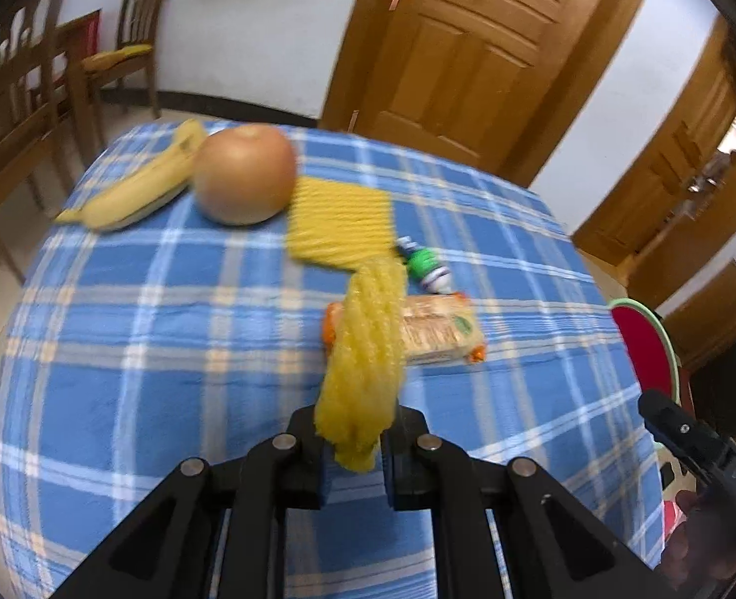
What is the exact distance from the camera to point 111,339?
0.121 metres

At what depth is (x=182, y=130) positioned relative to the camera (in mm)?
192

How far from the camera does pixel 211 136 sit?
0.148 m

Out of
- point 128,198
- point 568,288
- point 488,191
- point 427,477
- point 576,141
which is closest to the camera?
point 427,477

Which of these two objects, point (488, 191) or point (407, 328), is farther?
point (488, 191)

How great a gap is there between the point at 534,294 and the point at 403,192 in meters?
0.152

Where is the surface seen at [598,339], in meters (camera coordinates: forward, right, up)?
(0.251, 0.239, -0.040)

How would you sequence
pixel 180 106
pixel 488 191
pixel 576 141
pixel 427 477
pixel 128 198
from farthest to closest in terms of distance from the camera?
pixel 180 106
pixel 576 141
pixel 488 191
pixel 128 198
pixel 427 477

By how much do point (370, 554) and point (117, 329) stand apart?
173mm

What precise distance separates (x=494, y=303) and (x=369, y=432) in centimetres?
17.3

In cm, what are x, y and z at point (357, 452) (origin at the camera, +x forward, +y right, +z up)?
(9.1, -0.3, -5.0)

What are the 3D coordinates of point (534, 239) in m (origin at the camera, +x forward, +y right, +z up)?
(0.312, 0.192, 0.069)

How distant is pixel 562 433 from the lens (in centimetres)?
17.4

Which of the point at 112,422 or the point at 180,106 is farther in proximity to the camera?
the point at 180,106

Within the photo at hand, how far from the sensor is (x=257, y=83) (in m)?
1.103

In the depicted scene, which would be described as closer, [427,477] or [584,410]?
[427,477]

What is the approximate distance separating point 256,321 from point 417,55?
1466 millimetres

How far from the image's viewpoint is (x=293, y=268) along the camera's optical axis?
0.184 meters

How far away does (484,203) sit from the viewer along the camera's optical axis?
0.314 meters

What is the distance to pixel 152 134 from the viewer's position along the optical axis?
0.225m

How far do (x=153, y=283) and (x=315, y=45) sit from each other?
1.307 m

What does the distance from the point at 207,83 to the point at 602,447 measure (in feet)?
6.021

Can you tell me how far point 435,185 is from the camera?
11.75 inches
